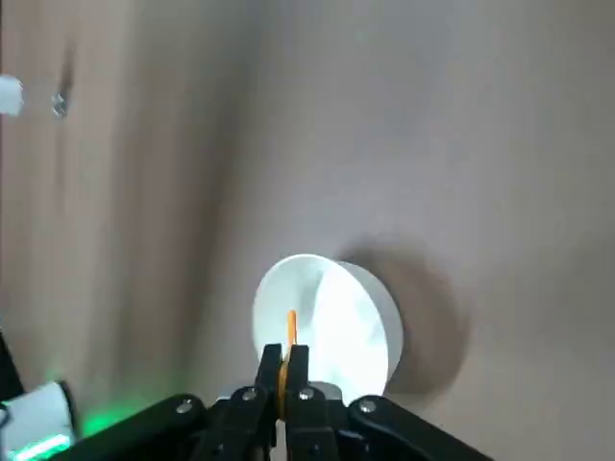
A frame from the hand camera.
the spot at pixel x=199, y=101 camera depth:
41.8 cm.
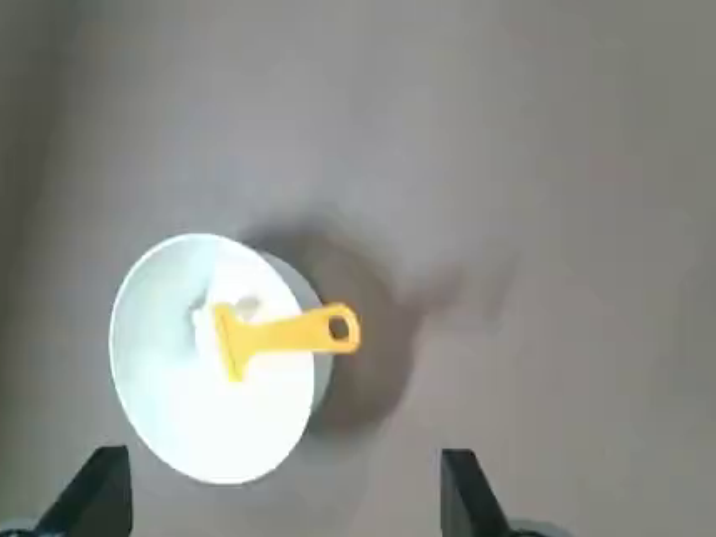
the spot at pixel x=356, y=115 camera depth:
30.9 cm.
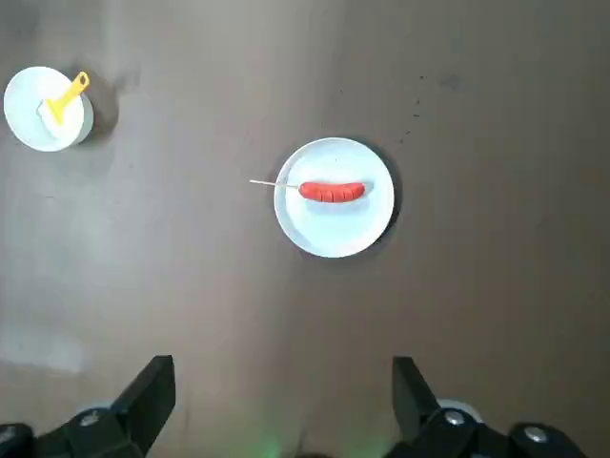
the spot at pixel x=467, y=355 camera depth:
62.0 cm.
